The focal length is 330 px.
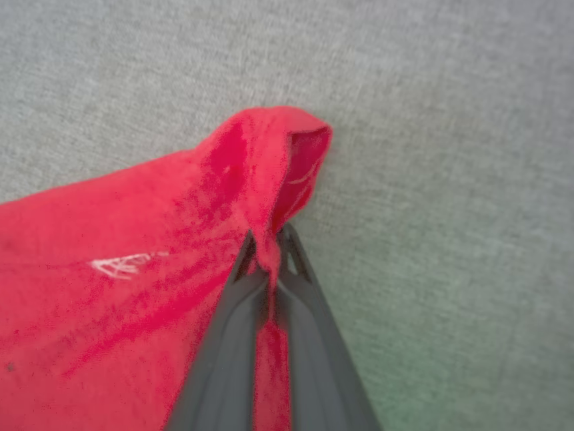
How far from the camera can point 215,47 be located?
0.11 m

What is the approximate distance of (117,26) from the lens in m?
0.12

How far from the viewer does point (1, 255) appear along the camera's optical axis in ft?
0.35

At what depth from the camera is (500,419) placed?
10.1 centimetres

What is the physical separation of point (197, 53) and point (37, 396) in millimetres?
130

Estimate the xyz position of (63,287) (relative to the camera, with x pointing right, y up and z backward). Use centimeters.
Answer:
(-7.6, -2.5, -10.5)

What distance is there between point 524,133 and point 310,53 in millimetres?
74

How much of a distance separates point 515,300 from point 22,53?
0.640ft

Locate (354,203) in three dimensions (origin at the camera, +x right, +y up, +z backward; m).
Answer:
(0.022, 0.004, -0.106)

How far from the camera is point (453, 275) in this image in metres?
0.10

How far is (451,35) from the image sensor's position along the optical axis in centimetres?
10.9

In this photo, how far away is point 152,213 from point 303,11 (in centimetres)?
8.7

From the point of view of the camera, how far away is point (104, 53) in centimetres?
11.4

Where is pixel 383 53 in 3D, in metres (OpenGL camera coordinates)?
(0.032, 0.055, -0.110)

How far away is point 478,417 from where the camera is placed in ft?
0.33

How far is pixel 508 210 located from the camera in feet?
0.34

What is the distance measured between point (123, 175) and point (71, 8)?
7.2 centimetres
